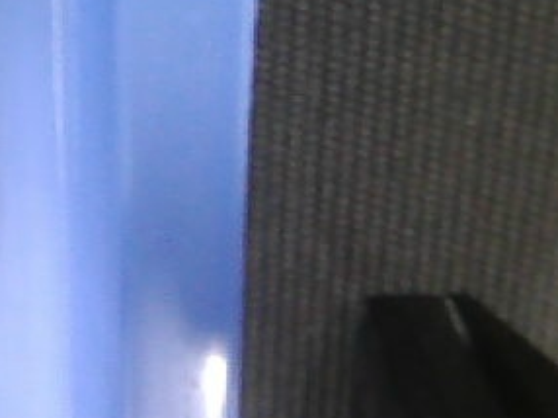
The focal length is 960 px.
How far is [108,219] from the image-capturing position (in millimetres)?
123

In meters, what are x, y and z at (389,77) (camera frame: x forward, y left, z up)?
(0.120, -0.013, 0.016)

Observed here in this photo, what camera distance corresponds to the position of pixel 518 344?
10.5cm

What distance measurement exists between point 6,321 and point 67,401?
15 millimetres

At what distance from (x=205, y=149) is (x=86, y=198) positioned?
0.02m

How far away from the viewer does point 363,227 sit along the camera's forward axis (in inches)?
5.04

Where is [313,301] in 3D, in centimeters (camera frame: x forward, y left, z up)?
(13.0, -0.4, -1.2)

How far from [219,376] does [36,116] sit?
4.2 cm

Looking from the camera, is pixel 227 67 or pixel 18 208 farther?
pixel 18 208

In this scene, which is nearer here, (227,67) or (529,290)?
(227,67)

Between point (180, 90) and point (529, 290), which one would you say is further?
point (529, 290)

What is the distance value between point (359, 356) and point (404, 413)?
0.02m

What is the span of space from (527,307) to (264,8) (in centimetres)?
5.4

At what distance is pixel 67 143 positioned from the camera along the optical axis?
12.8 cm

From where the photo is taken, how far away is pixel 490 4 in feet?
0.39

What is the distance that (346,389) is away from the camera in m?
0.14

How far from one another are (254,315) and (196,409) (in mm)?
17

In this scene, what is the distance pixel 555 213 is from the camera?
13.1 centimetres

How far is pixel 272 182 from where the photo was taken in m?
0.12

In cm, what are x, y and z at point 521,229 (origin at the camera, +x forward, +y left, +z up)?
(13.1, -3.1, -0.2)

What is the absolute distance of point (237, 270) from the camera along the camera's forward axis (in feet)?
0.39
